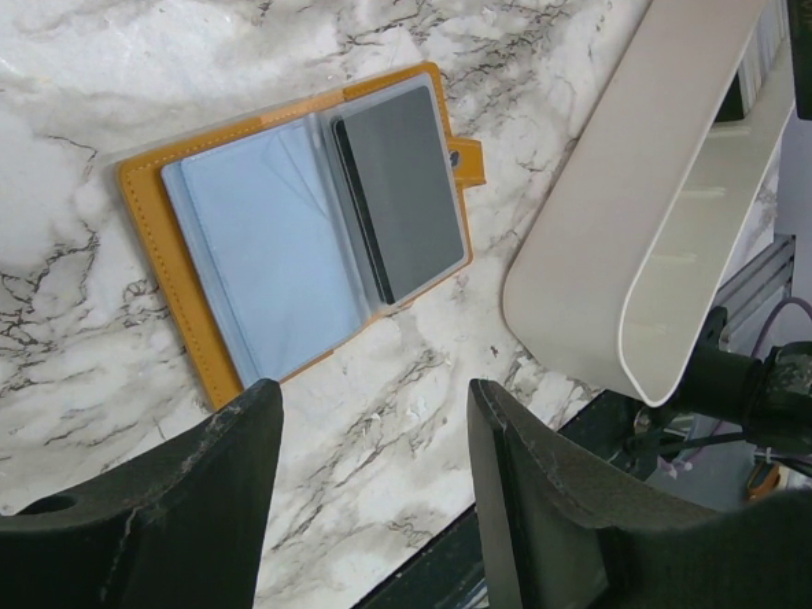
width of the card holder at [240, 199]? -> 9.8 cm
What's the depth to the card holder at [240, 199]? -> 21.7 cm
